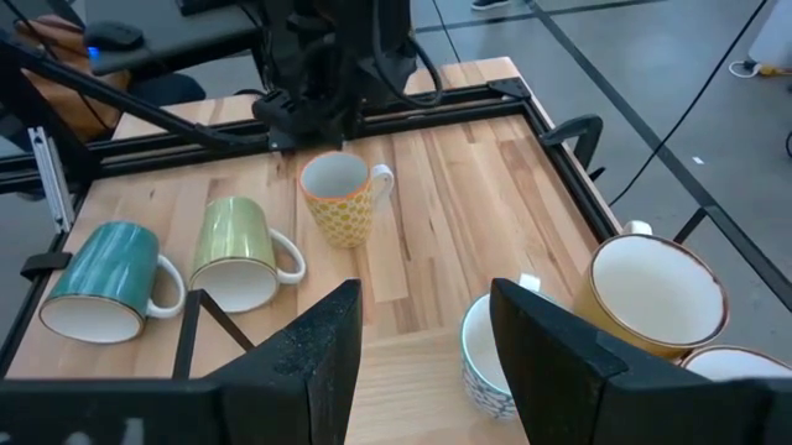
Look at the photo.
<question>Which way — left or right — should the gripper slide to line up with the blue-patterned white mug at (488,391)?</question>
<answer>Right</answer>
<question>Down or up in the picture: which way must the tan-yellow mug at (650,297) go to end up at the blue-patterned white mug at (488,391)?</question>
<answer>Down</answer>
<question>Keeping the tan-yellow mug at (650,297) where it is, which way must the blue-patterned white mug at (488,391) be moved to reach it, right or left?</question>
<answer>Right</answer>
